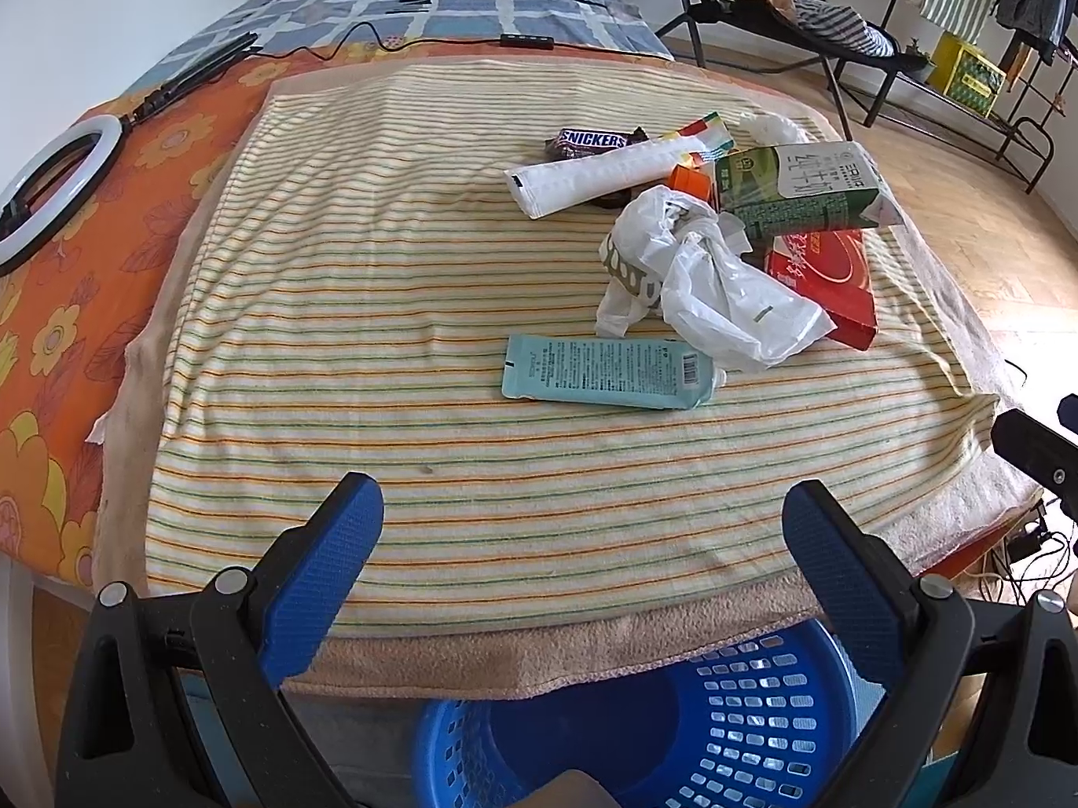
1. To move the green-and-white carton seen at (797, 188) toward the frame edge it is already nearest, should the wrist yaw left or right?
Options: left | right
left
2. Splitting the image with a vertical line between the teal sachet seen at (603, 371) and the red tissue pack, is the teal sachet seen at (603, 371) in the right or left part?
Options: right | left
left
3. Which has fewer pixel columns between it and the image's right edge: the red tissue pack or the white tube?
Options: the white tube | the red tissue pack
the red tissue pack
